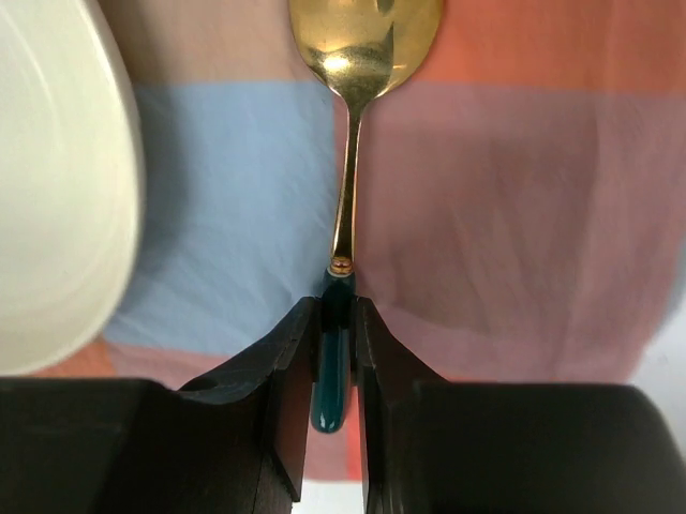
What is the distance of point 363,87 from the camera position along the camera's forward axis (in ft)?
0.369

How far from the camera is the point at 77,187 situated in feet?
0.456

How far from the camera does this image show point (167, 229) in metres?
0.145

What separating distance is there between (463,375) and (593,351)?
0.157 feet

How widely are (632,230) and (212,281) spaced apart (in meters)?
0.142

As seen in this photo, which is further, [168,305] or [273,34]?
[168,305]

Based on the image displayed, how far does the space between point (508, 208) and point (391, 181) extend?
3.7 cm

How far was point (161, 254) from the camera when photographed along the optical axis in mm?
150

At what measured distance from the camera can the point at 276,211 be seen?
0.453 ft

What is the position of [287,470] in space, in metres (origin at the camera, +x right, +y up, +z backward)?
(-0.012, -0.041, -0.079)

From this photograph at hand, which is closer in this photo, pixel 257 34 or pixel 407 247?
pixel 257 34

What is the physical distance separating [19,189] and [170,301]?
6.3cm

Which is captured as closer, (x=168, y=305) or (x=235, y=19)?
(x=235, y=19)

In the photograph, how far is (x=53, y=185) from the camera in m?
0.141

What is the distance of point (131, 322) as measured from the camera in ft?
0.546

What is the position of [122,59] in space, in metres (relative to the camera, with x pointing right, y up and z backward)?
(-0.066, 0.056, -0.120)

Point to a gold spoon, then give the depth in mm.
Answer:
(362, 43), 107 mm

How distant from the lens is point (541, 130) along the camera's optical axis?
0.118m
